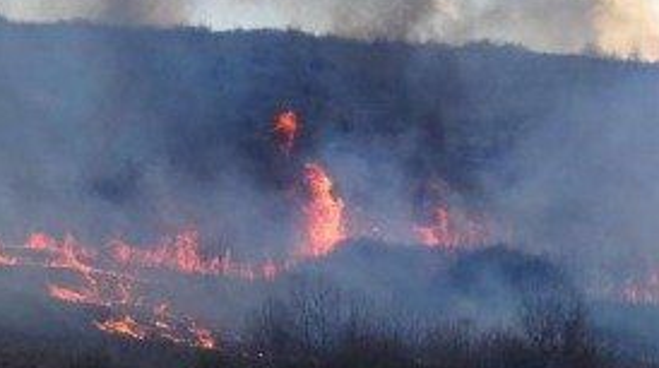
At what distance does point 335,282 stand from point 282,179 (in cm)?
1160

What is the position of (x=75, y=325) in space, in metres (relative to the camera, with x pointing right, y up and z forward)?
(-8.15, -4.57, 58.66)

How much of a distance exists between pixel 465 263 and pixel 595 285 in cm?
550

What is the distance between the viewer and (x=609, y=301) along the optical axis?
72605mm

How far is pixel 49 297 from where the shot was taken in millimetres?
62115

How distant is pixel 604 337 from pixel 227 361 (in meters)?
17.7

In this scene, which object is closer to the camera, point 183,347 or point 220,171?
point 183,347

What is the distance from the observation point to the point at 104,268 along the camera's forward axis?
66.9 metres

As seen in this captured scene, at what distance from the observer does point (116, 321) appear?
199 ft

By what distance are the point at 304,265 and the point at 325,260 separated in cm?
111

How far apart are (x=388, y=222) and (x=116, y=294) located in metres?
17.1

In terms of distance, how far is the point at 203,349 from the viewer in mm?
53090

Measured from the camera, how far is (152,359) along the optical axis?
52.5 meters

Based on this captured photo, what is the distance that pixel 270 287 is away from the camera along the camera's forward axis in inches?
2635

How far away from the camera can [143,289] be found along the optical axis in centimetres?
6511

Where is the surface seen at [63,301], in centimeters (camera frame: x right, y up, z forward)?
(-897, -398, 6165)

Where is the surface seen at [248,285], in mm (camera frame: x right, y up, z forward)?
(-2979, -3750, 67278)

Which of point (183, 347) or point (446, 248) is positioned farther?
point (446, 248)

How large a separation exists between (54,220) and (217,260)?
6.48m

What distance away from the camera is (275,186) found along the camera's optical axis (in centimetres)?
7852
